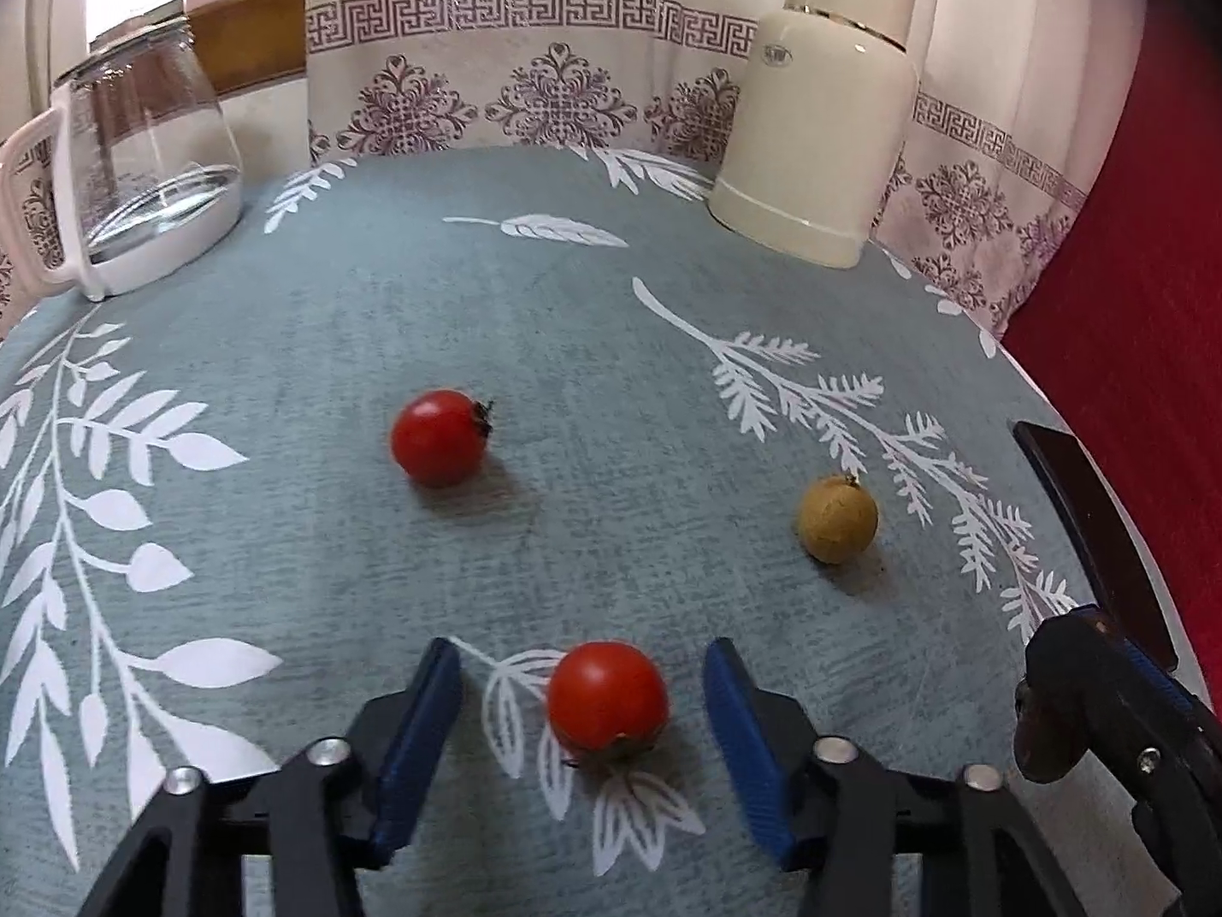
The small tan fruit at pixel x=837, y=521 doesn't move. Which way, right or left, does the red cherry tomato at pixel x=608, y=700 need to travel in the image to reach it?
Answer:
Right
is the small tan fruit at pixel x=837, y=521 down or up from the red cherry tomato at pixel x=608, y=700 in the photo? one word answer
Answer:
Up
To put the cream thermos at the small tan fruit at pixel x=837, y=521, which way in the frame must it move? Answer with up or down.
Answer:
Down
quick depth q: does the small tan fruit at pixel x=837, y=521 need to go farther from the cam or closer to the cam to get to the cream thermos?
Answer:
Farther
